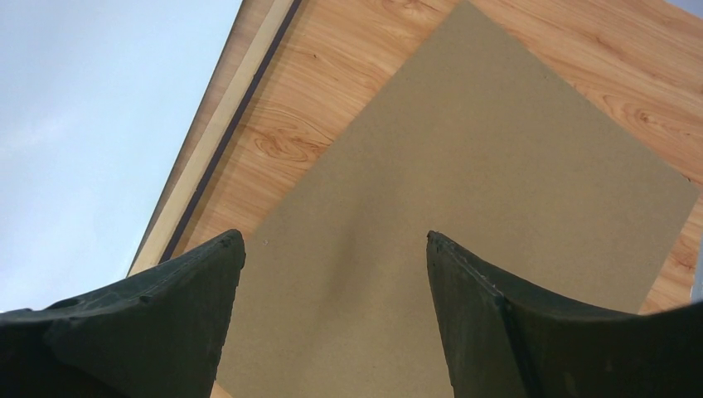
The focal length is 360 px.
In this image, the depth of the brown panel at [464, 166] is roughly 32.1 cm.
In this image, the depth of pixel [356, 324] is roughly 28.0 cm.
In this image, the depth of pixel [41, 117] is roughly 27.8 cm.
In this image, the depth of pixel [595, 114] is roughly 35.2 cm.
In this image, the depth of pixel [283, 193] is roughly 29.5 cm.
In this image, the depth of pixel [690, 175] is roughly 35.4 cm.
